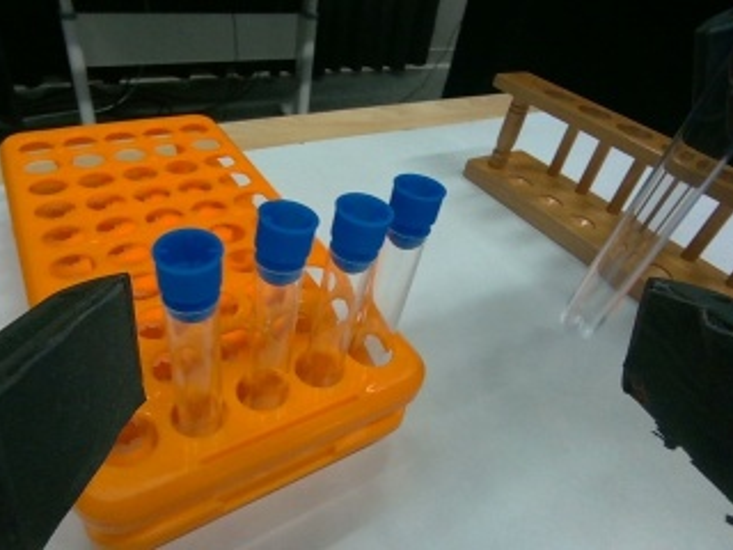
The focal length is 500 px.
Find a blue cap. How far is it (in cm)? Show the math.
Position in the image: (289, 221)
Opposite edges: (278, 285), (290, 203)
Apparent size = √((290 − 278)² + (285 − 203)²) = 83 px
Real size ≈ 2.2 cm
Depth = focal length × real size / apparent size = 500 × 2.2 / 83 = 13.3 cm
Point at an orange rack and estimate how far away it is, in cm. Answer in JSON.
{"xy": [113, 182], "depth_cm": 25.7}
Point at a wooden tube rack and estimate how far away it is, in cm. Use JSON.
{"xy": [555, 200], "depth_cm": 37.8}
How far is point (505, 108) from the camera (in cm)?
61.5
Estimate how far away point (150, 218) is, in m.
0.242
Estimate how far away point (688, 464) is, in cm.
22.8
